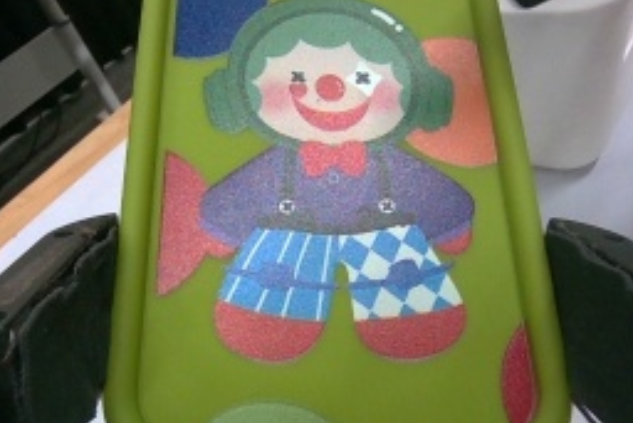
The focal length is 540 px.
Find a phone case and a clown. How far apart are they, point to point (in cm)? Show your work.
Phone case: at (335, 362), depth ≈ 8.2 cm
Clown: at (327, 82), depth ≈ 9.8 cm
Offset in the image plane ≈ 4.7 cm
Depth offset = 9.8 − 8.2 = 1.6 cm
Total distance = √(offset in the image plane² + depth offset²) = √(4.7² + 1.6²) = 5.0 cm
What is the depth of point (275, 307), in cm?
8.4
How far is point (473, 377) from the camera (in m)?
0.083
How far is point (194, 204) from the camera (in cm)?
9.0
